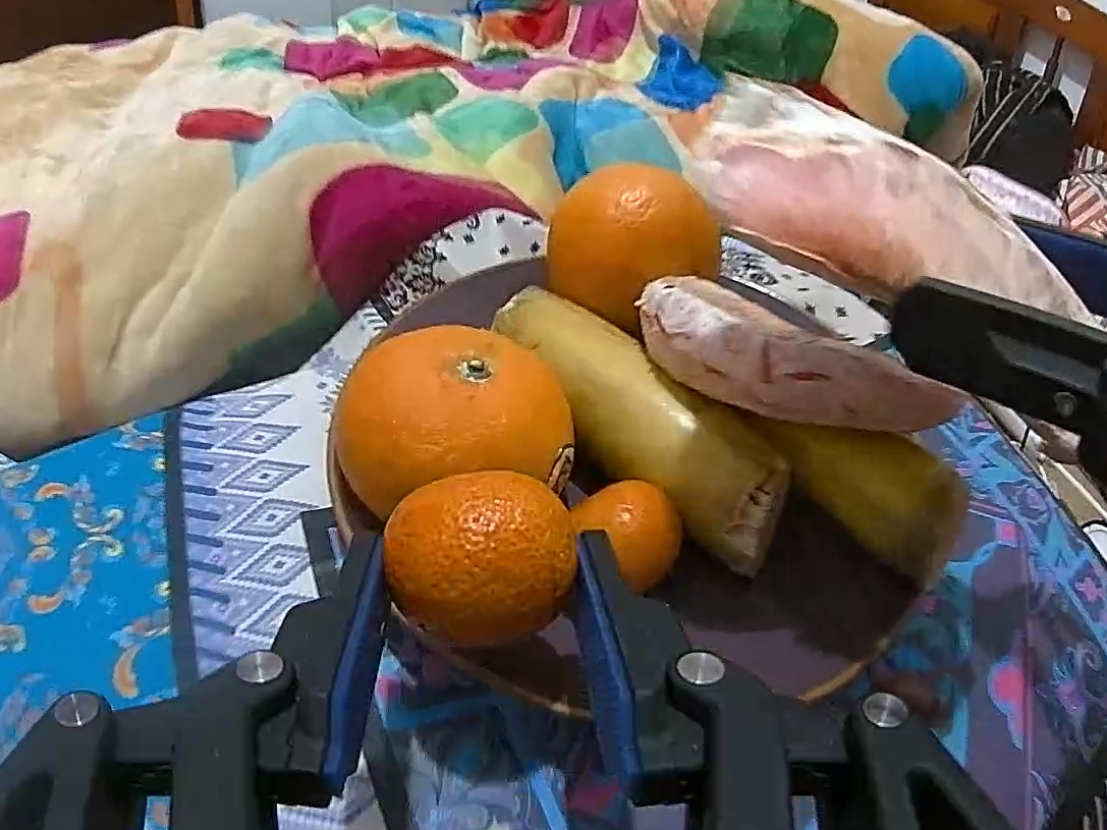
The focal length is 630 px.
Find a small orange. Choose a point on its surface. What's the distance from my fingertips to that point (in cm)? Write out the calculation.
Where the fingertips would meet: at (481, 554), depth ≈ 13.1 cm
Small orange: at (478, 550), depth ≈ 10.2 cm
Ahead = object depth - fingertip depth = 10.2 - 13.1 = -2.9 cm
Right of the fingertips ≈ -0.1 cm
Down from the fingertips ≈ -0.8 cm
Straight-line distance = √(ahead² + right² + down²) = √((-2.9)² + (-0.1)² + (-0.8)²) = 3.0 cm
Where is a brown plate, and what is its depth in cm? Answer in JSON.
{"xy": [823, 605], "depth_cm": 14.9}
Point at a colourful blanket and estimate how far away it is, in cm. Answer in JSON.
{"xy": [93, 237], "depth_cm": 35.8}
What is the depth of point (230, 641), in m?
0.155
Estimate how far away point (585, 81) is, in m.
0.552
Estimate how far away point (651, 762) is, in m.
0.065
